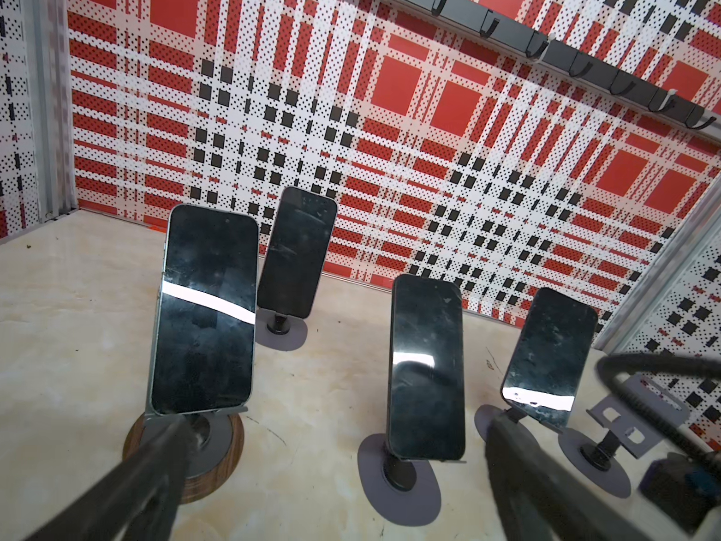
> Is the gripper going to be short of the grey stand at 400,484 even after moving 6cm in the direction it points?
Yep
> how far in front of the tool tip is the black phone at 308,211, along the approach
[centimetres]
Roughly 30.6cm
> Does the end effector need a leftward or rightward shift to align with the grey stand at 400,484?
Right
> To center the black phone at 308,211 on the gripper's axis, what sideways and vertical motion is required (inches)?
Left by 1.2in / down by 1.3in
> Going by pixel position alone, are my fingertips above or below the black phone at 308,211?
Below
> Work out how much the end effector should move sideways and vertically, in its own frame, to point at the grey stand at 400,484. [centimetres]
Right by 6.1cm / down by 21.8cm
